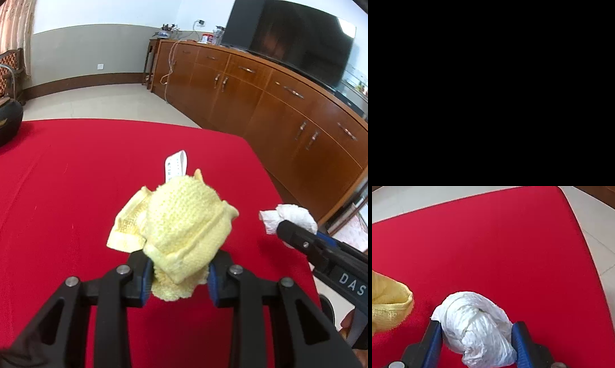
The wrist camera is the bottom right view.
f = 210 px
For the crumpled white wad near 479,331, the width is 3.5 centimetres.
The estimated length of the crumpled white wad near 479,331 is 5.1 centimetres.
The z-distance from the camera to the crumpled white wad near 479,331 is 10.2 centimetres.
